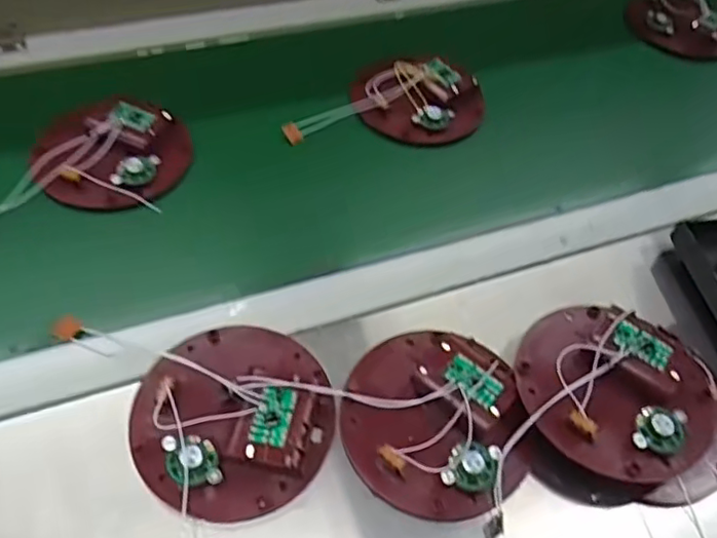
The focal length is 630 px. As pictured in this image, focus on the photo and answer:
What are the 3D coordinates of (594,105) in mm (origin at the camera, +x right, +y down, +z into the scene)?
(442, -307, 1182)

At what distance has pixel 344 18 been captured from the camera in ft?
2.314

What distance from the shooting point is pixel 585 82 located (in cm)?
117.3

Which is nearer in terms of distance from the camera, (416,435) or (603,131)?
(416,435)

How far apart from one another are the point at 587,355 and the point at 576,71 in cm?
90.5

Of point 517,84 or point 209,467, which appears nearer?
point 209,467

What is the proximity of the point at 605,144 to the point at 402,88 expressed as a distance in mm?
792

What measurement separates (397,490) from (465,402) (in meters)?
0.067

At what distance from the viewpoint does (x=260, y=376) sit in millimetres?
391

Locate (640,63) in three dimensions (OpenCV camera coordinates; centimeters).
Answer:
(48.7, -35.6, 109.0)

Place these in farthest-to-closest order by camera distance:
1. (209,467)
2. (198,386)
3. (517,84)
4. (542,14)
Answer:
(517,84)
(542,14)
(198,386)
(209,467)

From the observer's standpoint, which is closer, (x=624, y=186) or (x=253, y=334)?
(x=253, y=334)

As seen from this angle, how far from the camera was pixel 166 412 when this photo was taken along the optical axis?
1.255 ft

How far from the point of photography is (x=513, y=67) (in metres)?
1.218

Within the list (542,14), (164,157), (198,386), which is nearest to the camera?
(198,386)

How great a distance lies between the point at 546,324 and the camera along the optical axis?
17.03 inches

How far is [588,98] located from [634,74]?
0.306 feet

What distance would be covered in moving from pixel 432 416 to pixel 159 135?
1.032ft

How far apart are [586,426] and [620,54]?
3.020ft

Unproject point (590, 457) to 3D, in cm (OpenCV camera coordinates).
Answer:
(13.6, 11.1, 37.0)

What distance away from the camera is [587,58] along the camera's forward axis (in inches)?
45.02

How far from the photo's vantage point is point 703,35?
67.6 cm

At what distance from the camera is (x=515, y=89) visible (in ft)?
4.104
